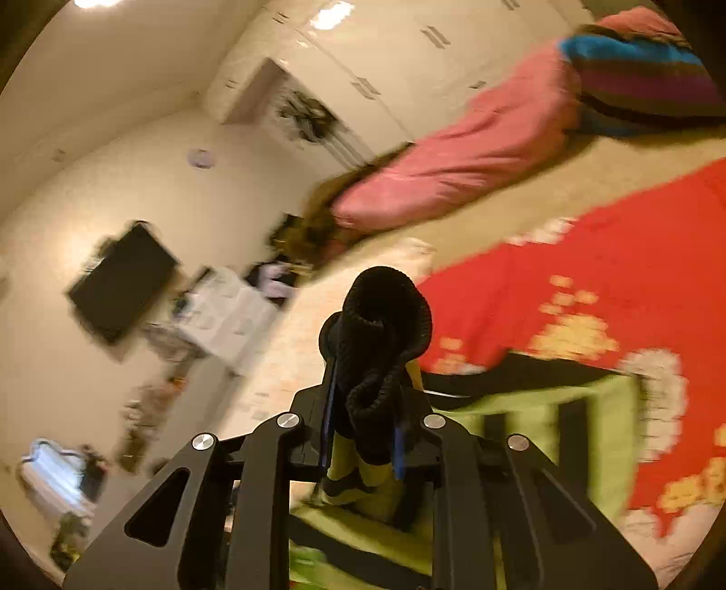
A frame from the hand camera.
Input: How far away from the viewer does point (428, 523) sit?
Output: Approximately 20.6 cm
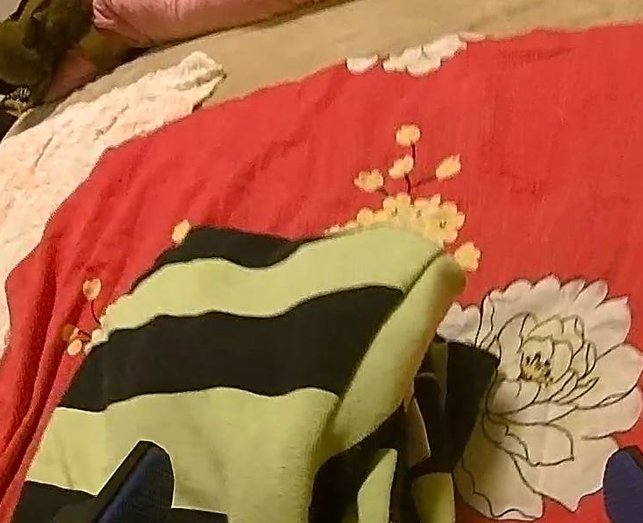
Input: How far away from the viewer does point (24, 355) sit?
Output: Approximately 36.4 cm
